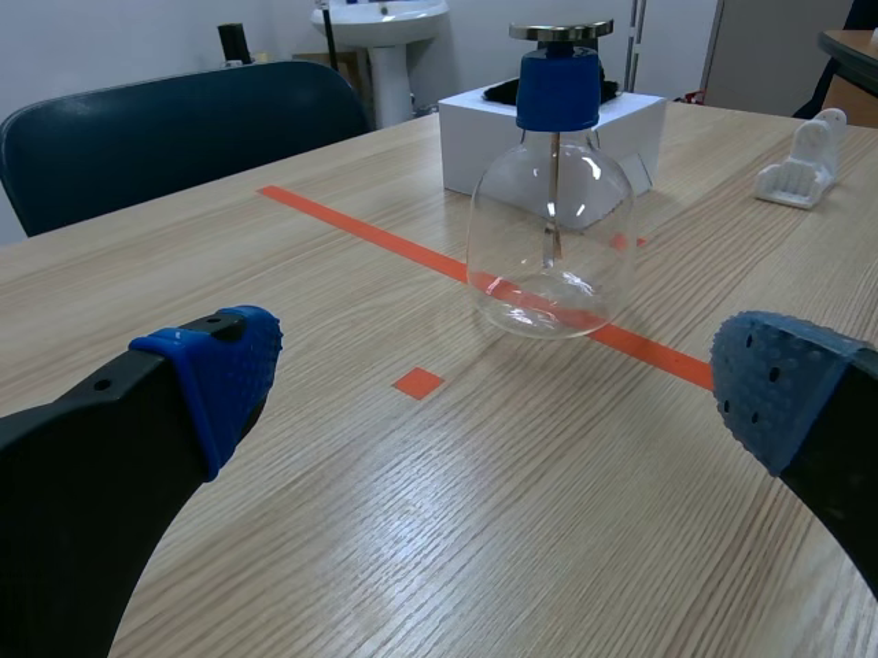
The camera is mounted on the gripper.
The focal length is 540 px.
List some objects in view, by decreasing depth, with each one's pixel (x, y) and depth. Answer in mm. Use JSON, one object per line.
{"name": "white pedestal sink", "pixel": [383, 28], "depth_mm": 2160}
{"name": "dark blue chair", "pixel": [66, 161], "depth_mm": 558}
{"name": "black cloth", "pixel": [506, 92], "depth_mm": 463}
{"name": "white box", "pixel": [475, 130], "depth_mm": 452}
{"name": "white plastic object", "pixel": [801, 181], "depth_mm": 433}
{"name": "orange tape", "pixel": [687, 368], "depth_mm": 283}
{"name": "orange tape", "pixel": [419, 383], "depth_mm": 282}
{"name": "clear glass bottle", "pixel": [552, 246], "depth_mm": 267}

